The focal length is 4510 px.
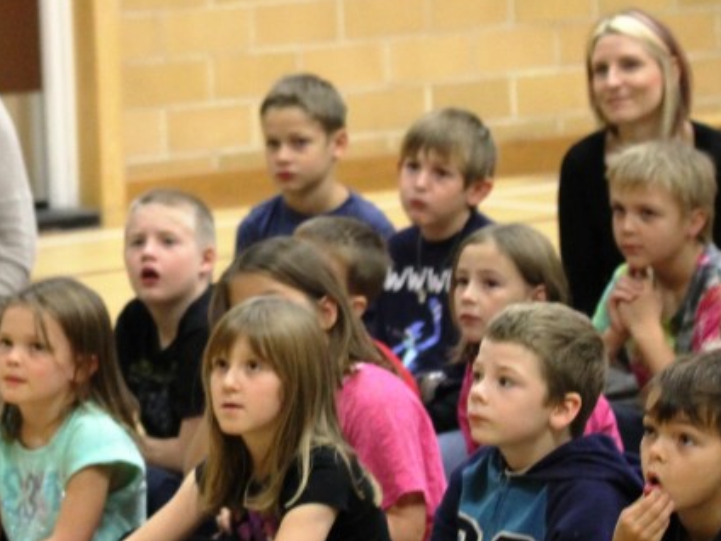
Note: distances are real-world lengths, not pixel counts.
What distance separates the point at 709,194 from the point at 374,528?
1.35 meters

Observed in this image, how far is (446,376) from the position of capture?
8.09m

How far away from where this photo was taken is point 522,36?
1612 centimetres

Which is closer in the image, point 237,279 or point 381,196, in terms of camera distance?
point 237,279

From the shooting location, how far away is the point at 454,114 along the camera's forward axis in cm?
858

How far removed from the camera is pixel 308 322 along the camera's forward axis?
20.9 feet

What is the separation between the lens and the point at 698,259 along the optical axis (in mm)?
7686

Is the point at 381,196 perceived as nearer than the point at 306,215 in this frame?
No

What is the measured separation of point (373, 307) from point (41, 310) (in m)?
1.33

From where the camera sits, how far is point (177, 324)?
7802 millimetres

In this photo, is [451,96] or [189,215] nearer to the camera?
[189,215]

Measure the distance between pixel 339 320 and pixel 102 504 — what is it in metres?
0.47

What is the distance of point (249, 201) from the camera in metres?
15.4

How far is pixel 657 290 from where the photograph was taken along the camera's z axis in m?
7.65

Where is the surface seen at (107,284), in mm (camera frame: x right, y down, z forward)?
(-714, 41, 12759)

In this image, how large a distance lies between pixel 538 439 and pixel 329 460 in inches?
19.1

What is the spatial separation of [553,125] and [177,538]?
31.8 feet

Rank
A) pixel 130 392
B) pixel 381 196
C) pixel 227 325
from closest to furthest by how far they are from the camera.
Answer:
pixel 227 325 → pixel 130 392 → pixel 381 196

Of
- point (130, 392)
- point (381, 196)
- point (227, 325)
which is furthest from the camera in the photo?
point (381, 196)

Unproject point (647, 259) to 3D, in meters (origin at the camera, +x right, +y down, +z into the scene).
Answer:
(0.48, -0.02, 7.63)

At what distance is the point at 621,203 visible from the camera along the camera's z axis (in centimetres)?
758

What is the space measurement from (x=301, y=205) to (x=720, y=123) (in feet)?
25.2

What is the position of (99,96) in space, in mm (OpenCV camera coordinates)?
(-861, -575, 14861)
